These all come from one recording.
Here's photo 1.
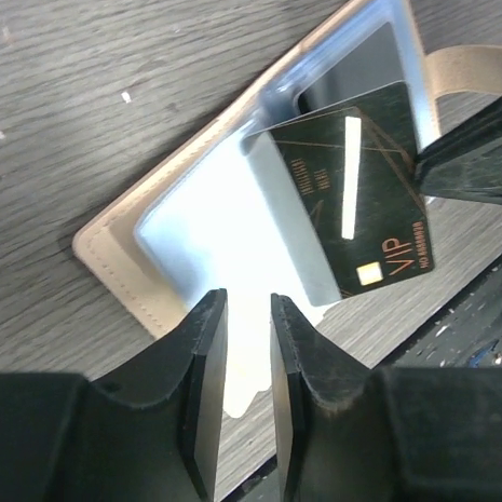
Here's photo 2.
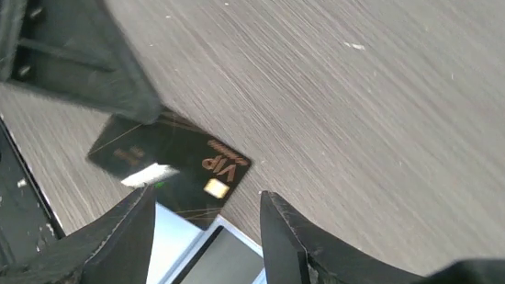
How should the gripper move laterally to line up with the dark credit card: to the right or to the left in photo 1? Right.
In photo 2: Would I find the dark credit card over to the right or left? Left.
